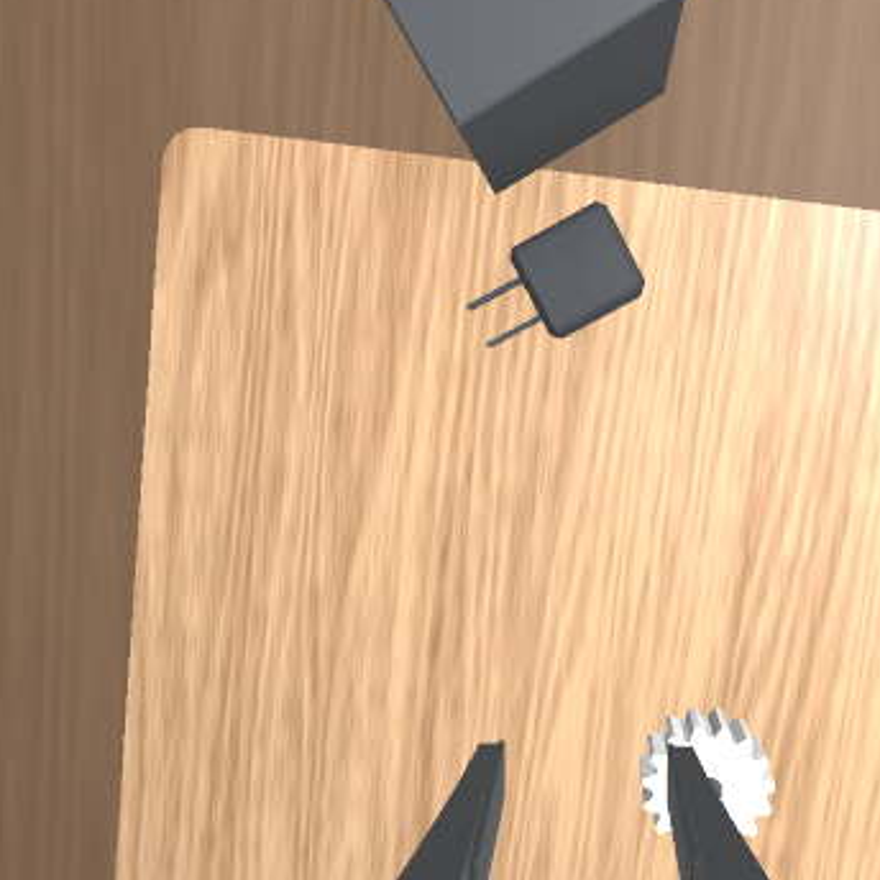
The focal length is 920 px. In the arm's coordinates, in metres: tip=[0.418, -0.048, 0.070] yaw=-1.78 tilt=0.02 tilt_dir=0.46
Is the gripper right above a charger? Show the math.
Charger: at (571, 272)
Where the gripper would land: (593, 593)
Error right in the picture ≈ -0.007 m
Error up in the picture ≈ 0.100 m
Picture right, in the arm's axes = (cos(yaw), sin(yaw)) = (cos(-1.78), sin(-1.78)) = (-0.208, -0.978)
Picture up, in the arm's axes = (-sin(yaw), cos(yaw)) = (0.978, -0.208)
Move = error right × picture right + error up × picture up = -0.007 × (-0.208, -0.978) + 0.100 × (0.978, -0.208) = (0.099, -0.014) m
New position = tip + move = (0.418, -0.048) + (0.099, -0.014) = (0.517, -0.062) m
Distance to move = √(0.099² + (-0.014)²) = 0.100 m
Lined up (within 0.02 m)? 0.100 ≥ 0.02, so no
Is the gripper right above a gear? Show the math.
Gear: at (720, 761)
Where the gripper would land: (593, 593)
Error right in the picture ≈ 0.040 m
Error up in the picture ≈ -0.049 m
Picture right, in the arm's axes = (cos(yaw), sin(yaw)) = (cos(-1.78), sin(-1.78)) = (-0.208, -0.978)
Picture up, in the arm's axes = (-sin(yaw), cos(yaw)) = (0.978, -0.208)
Move = error right × picture right + error up × picture up = 0.040 × (-0.208, -0.978) + (-0.049) × (0.978, -0.208) = (-0.056, -0.029) m
New position = tip + move = (0.418, -0.048) + (-0.056, -0.029) = (0.362, -0.077) m
Distance to move = √((-0.056)² + (-0.029)²) = 0.063 m
Lined up (within 0.02 m)? 0.063 ≥ 0.02, so no
